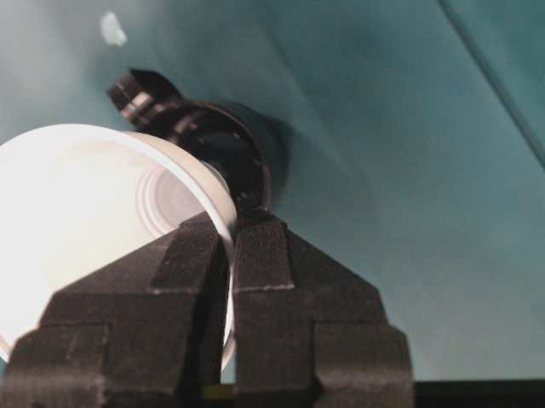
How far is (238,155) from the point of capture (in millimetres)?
299

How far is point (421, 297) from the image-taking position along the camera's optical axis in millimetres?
310

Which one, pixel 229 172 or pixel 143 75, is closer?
pixel 143 75

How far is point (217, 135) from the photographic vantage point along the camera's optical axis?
298 millimetres

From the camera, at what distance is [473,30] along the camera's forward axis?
276 mm

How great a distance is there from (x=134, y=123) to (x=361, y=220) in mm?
132

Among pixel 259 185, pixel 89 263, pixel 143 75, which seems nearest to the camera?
pixel 89 263

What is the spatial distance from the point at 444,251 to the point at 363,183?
58mm

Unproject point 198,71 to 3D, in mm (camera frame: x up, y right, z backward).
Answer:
(77, -39, -304)

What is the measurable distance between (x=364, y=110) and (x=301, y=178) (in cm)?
5.0

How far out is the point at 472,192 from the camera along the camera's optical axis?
0.293m

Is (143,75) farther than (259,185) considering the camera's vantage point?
No

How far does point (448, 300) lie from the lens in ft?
1.009

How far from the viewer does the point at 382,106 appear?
0.291m

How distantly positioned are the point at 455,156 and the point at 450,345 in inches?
4.22

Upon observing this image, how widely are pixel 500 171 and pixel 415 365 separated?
12.0cm

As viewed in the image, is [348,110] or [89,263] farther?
[348,110]

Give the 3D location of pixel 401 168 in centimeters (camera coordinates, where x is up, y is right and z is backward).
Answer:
(2.3, 7.1, -29.6)

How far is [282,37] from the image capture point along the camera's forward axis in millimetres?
293

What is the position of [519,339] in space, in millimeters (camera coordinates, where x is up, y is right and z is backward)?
(-71, 138, -305)

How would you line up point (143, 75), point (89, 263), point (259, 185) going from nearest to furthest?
point (89, 263), point (143, 75), point (259, 185)

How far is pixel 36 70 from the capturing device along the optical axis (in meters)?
0.320

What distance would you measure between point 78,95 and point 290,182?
0.132 metres
